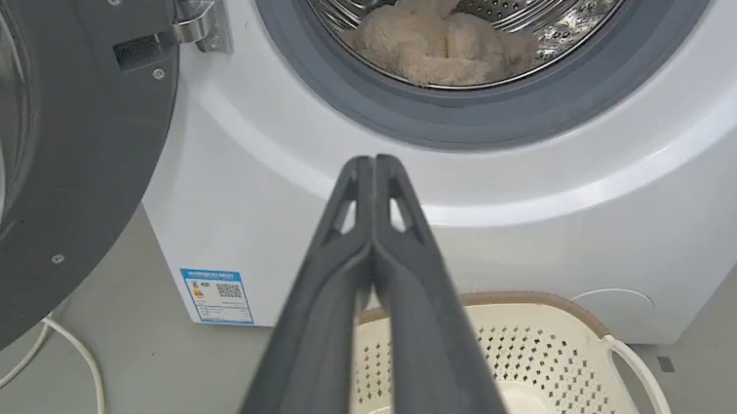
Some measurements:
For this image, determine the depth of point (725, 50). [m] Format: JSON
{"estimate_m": 0.336}

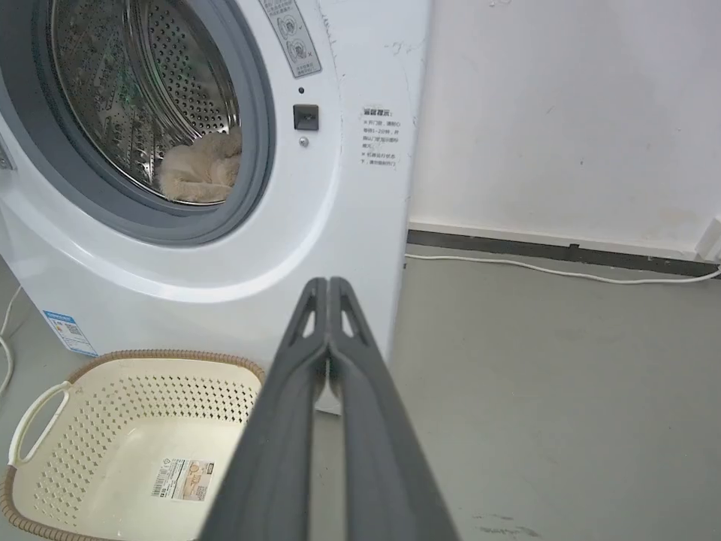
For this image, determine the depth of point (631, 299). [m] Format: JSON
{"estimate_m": 0.849}

